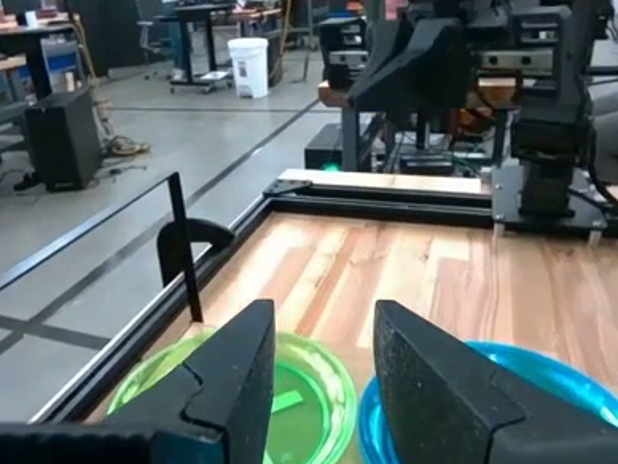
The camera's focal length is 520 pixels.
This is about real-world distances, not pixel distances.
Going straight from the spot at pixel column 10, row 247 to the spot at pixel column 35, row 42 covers 6 feet.
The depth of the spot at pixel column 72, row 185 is 11 feet.
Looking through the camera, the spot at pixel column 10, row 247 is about 8 feet away.
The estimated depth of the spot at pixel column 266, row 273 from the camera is 2 feet.
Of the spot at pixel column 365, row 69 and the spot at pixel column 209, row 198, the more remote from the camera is the spot at pixel column 209, row 198.
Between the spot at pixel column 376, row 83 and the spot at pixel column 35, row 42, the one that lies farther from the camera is the spot at pixel column 35, row 42.
